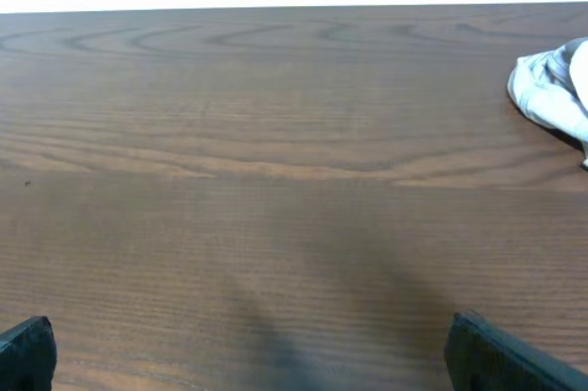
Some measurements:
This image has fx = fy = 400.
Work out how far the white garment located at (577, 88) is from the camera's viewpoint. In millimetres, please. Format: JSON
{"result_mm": 317}
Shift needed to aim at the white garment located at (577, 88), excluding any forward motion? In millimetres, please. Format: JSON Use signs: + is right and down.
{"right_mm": 265, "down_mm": -23}
